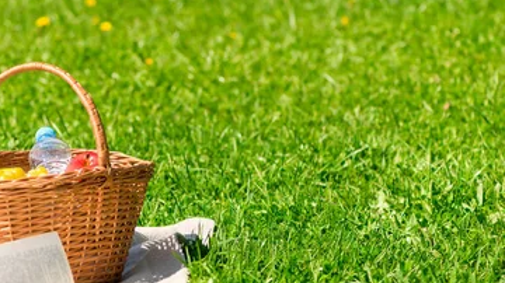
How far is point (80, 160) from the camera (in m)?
3.715
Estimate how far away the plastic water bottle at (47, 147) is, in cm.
390.2
